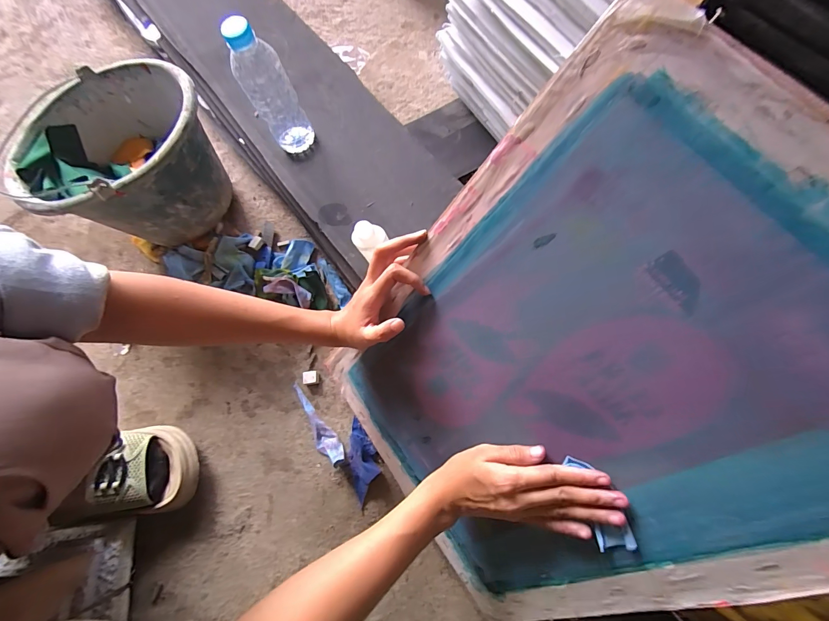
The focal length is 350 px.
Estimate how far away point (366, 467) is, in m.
0.46
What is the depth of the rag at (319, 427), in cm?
47.7
